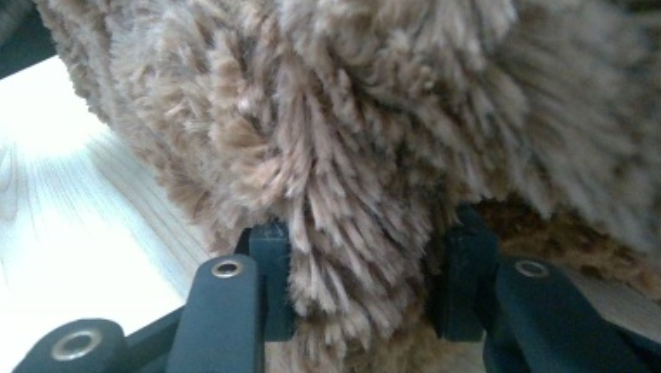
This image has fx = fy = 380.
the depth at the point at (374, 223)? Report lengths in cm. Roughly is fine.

Estimated at 7cm.

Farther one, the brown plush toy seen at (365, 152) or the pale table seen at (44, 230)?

The pale table sits farther back.

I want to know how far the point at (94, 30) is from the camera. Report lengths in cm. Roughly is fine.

The depth is 14cm.

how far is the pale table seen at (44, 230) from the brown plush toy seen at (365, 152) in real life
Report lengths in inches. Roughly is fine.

It comes to 9in.

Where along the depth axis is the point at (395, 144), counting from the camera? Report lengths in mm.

Depth: 70mm.

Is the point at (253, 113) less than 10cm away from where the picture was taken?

yes

